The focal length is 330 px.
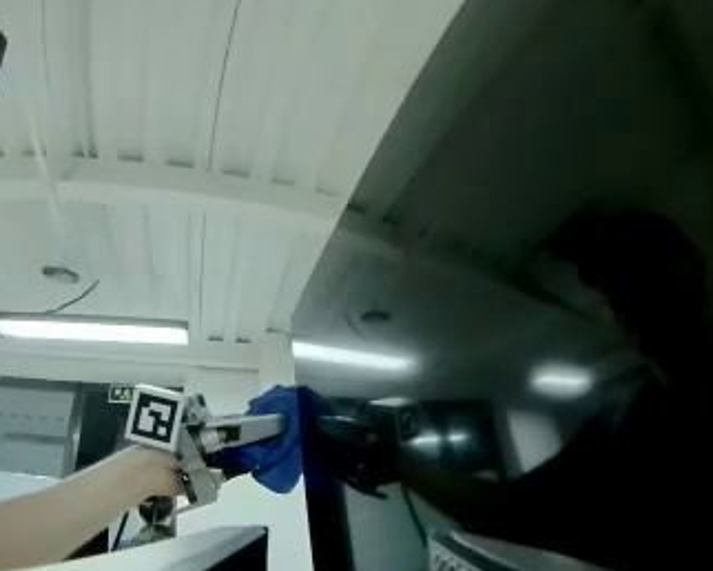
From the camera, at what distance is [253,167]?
5.282 ft

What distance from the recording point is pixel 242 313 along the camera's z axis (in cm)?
246.1

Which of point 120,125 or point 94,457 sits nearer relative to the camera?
point 120,125

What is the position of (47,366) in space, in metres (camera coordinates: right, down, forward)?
(-2.588, 0.521, 2.154)

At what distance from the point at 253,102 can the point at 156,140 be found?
0.47 m

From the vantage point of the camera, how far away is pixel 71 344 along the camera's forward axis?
2191 millimetres

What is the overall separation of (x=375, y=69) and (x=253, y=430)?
146.8 centimetres

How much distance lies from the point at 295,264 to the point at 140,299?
114.4 cm

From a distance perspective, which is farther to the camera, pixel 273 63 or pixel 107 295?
pixel 107 295

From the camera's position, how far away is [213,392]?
2.51 metres

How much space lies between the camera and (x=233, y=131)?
1.46 meters

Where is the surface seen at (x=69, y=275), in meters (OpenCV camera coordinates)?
(-1.409, -0.124, 1.391)

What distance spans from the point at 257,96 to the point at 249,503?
8.331ft

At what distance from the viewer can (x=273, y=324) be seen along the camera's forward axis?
2612 mm

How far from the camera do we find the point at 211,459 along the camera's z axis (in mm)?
346

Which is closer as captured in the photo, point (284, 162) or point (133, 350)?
point (284, 162)

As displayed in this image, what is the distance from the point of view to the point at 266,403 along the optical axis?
402mm

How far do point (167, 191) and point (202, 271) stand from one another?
77.1cm

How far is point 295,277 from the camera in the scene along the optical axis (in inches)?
88.35

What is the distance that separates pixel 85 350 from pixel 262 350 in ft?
4.83

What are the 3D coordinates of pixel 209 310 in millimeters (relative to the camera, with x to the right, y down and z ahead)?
(-1087, 157, 2371)
